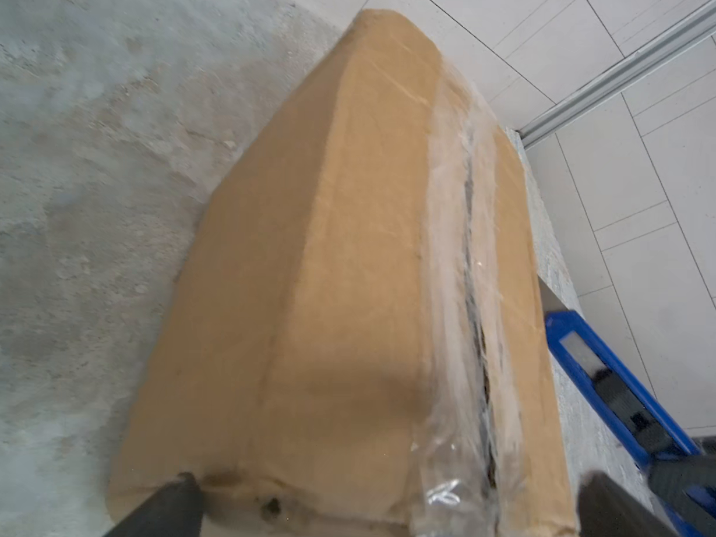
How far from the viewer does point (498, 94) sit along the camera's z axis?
65.8 centimetres

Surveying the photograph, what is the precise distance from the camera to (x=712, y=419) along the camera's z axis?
0.564m

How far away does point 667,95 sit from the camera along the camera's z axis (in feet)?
1.997

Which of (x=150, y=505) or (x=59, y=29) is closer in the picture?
(x=150, y=505)

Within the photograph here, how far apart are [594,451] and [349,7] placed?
2.018 feet

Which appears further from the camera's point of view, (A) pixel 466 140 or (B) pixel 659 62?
(B) pixel 659 62

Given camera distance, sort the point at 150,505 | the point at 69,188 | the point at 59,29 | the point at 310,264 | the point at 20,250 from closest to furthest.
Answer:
the point at 150,505 → the point at 310,264 → the point at 20,250 → the point at 69,188 → the point at 59,29

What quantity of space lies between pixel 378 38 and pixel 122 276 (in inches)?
6.94

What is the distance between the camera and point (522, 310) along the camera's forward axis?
166mm

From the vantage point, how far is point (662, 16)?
1.829 ft

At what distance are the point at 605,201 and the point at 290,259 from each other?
74.8 centimetres

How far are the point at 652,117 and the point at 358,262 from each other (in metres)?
0.757

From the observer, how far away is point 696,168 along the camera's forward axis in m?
0.582

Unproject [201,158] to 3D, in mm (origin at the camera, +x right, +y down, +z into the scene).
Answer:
(-107, -71, 279)

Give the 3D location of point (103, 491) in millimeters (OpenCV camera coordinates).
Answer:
(-115, 95, 188)

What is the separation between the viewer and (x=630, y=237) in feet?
2.131

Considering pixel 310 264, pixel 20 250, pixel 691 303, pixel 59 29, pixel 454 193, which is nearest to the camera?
pixel 310 264

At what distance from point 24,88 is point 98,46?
0.182 ft

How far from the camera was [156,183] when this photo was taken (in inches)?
9.98

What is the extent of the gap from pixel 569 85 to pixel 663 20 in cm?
15.0

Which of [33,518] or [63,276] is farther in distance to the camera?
[63,276]

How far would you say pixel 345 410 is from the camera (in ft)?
0.308

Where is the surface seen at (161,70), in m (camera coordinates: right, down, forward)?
(-0.135, -0.129, 0.283)
